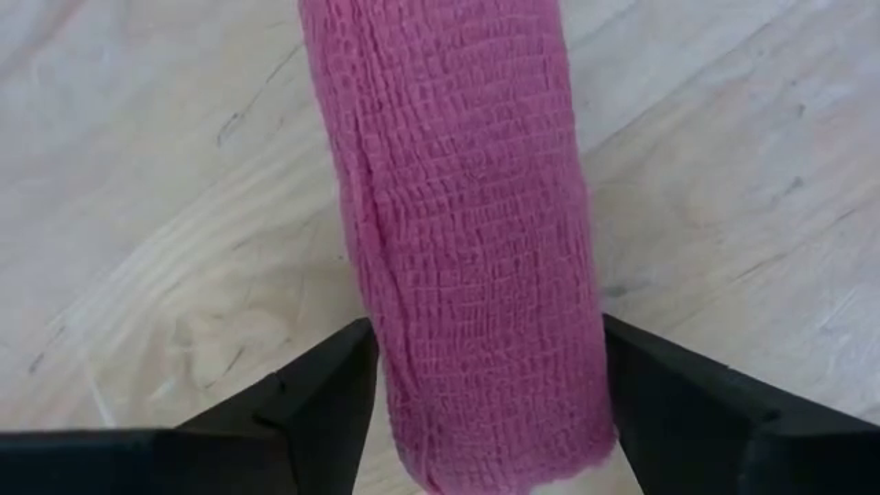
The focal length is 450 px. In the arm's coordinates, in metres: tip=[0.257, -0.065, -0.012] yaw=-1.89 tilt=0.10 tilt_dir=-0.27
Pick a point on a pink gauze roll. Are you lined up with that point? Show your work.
Pink gauze roll: at (461, 235)
Where the gripper would land: (484, 329)
Gap right in the image ≈ -0.006 m
Gap up in the image ≈ 0.028 m
Image right, in the arm's axes = (cos(yaw), sin(yaw)) = (cos(-1.89), sin(-1.89)) = (-0.314, -0.949)
Image up, in the arm's axes = (-sin(yaw), cos(yaw)) = (0.949, -0.314)
Move = gap right × image right + gap up × image up = -0.006 × (-0.314, -0.949) + 0.028 × (0.949, -0.314) = (0.028, -0.003) m
Target = tip + move = (0.257, -0.065) + (0.028, -0.003) = (0.285, -0.068) m
Length of the move = √(0.028² + (-0.003)²) = 0.028 m
Lined up (within 0.02 m)? 0.028 ≥ 0.02, so no
